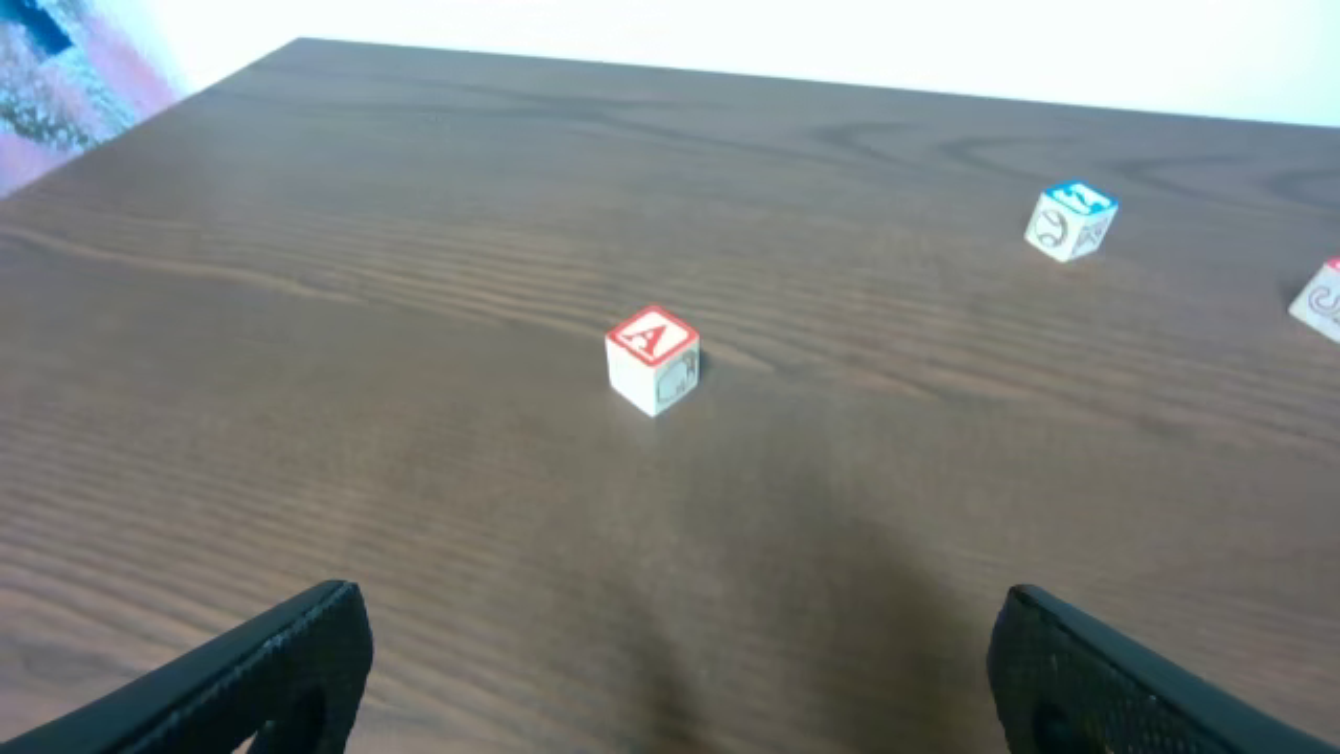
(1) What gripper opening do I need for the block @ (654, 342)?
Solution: 1.7 inches
